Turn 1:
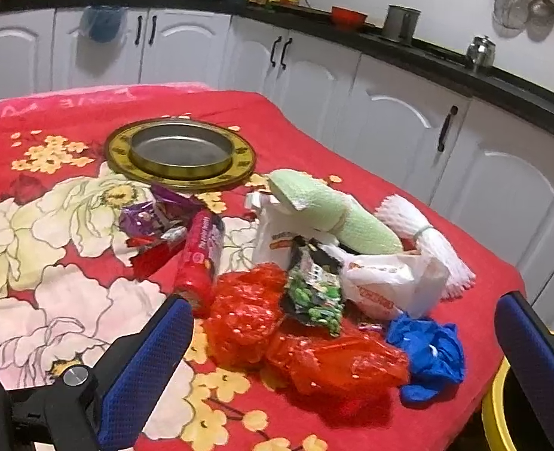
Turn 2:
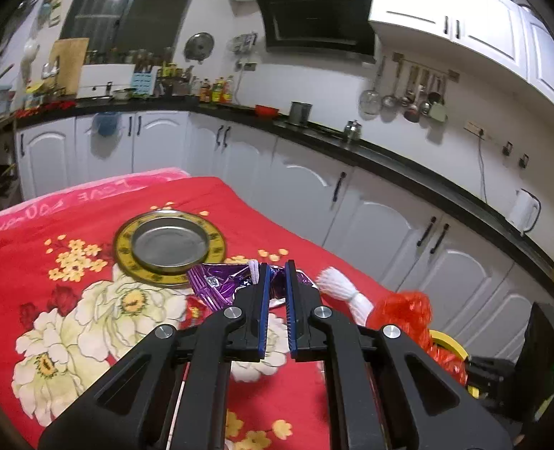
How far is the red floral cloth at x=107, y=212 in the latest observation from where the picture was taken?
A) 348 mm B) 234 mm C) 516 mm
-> A
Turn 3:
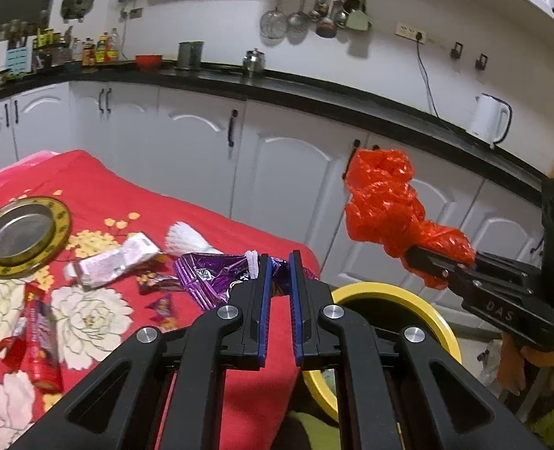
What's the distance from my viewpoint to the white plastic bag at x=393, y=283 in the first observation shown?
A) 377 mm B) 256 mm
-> B
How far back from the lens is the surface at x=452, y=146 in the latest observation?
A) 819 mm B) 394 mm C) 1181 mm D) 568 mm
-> D
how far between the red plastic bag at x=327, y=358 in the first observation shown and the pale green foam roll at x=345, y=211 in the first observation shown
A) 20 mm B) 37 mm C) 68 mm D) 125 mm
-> D
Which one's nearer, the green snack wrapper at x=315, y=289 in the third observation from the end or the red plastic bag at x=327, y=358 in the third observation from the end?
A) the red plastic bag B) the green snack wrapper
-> A
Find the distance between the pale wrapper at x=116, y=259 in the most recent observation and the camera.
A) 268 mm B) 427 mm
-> A
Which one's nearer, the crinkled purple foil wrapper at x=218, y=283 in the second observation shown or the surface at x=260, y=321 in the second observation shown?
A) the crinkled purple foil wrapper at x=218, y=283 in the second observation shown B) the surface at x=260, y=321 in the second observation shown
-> B
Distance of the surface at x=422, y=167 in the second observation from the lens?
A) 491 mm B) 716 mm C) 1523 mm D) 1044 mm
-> D
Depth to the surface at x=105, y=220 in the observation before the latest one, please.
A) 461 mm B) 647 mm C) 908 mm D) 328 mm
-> D
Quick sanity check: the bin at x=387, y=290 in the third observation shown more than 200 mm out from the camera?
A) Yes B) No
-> A
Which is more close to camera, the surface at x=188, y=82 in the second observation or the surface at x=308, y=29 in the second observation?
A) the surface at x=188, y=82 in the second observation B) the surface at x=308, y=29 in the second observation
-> B
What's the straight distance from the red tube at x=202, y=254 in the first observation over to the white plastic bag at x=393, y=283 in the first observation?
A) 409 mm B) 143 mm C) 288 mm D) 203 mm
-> B
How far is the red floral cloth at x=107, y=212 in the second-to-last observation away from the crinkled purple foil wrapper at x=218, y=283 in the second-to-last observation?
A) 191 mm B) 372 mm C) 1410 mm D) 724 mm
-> B
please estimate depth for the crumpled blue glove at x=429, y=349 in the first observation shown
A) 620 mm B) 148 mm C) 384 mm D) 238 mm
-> D
